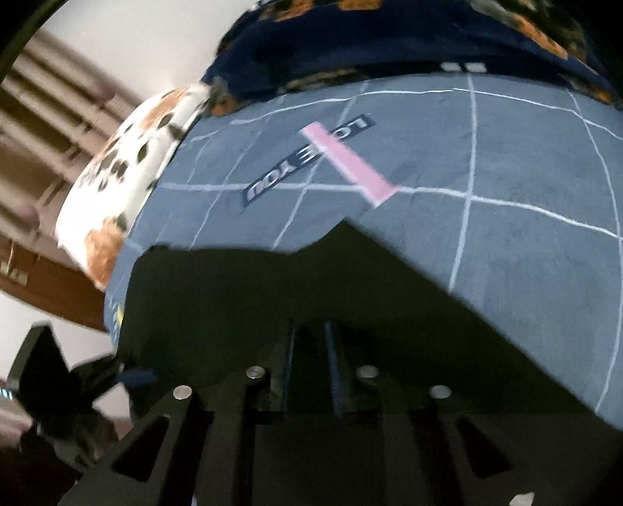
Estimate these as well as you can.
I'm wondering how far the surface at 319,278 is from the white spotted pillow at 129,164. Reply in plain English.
That's roughly 59.7 centimeters.
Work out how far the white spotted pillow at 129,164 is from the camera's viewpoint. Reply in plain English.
About 42.7 centimeters.
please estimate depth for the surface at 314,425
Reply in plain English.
Somewhere near 10.3 centimeters.
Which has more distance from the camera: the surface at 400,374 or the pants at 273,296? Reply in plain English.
The farther one is the pants at 273,296.
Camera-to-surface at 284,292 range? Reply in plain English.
That's 13.9 centimeters.
